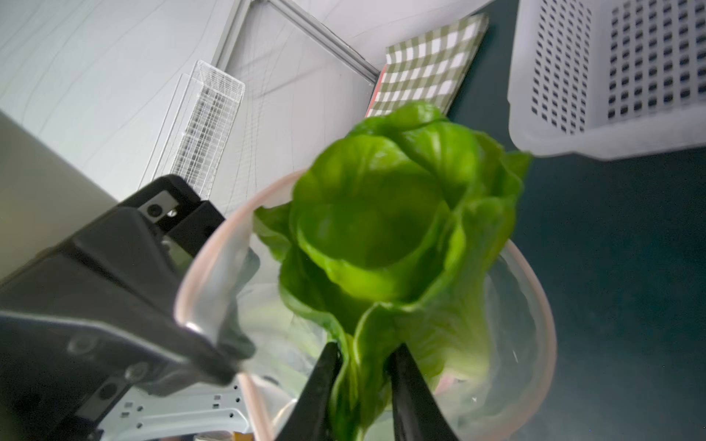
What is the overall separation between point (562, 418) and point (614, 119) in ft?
0.918

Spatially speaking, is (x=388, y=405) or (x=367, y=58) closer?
(x=388, y=405)

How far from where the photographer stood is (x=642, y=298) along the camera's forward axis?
210 mm

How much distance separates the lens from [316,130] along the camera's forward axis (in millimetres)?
745

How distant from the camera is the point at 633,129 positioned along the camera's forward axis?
0.570 ft

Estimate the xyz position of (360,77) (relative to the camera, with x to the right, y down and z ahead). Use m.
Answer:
(-0.004, -0.415, 0.802)

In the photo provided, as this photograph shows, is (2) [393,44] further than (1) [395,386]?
Yes

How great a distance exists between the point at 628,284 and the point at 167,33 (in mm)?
852

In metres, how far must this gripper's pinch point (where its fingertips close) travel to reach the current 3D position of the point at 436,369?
0.030

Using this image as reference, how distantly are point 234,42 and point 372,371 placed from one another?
2.451 feet

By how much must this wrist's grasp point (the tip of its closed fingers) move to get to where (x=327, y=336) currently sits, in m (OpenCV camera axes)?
(-0.013, -0.010, -0.006)

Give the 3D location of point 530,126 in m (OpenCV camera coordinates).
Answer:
(0.155, -0.076, 0.228)

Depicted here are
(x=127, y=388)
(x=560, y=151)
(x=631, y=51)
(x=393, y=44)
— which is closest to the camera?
(x=127, y=388)

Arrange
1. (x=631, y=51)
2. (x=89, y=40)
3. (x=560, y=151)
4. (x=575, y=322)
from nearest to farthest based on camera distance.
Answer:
(x=560, y=151) → (x=575, y=322) → (x=631, y=51) → (x=89, y=40)

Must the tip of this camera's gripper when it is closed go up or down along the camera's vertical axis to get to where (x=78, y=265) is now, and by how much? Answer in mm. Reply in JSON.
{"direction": "up", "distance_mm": 33}

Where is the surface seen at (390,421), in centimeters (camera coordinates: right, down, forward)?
(0.9, 6.3, 8.1)

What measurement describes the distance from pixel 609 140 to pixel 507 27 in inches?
13.70

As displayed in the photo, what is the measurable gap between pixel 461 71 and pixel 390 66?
31.3 cm

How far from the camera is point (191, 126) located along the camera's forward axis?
0.566 metres

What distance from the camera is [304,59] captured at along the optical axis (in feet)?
2.305

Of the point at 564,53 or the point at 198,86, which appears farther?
the point at 198,86

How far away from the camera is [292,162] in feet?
2.366

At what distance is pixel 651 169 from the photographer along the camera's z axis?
0.749 ft

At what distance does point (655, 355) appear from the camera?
0.195 meters

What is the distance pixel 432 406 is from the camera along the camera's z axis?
2.55 inches

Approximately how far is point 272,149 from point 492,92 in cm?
54.1

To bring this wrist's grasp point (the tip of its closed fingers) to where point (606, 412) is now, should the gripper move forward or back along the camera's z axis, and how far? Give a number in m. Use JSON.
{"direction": "forward", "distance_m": 0.112}
